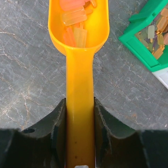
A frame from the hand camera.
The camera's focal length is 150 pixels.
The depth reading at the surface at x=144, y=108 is 41.8 cm.
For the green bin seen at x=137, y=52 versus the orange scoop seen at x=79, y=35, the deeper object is the green bin.
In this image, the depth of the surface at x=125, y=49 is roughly 35.3 cm.
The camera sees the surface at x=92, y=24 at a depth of 16.6 cm.
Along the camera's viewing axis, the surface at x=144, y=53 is 32.3 cm out.
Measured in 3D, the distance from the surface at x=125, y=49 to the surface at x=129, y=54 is 1.6 cm.
